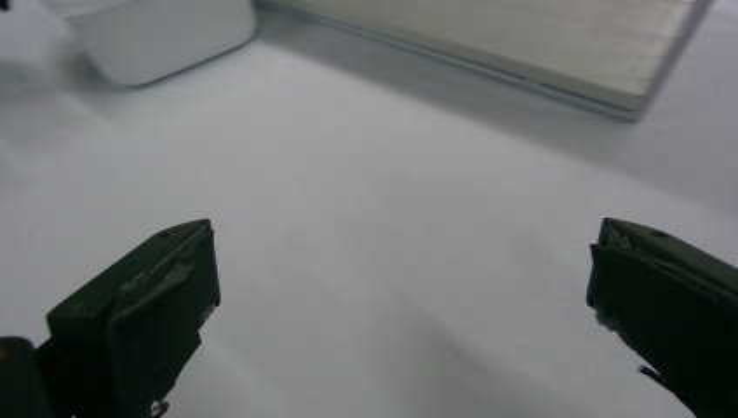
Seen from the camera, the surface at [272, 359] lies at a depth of 142 mm.
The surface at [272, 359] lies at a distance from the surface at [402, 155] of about 118 mm.
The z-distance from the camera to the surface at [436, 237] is 170 mm.
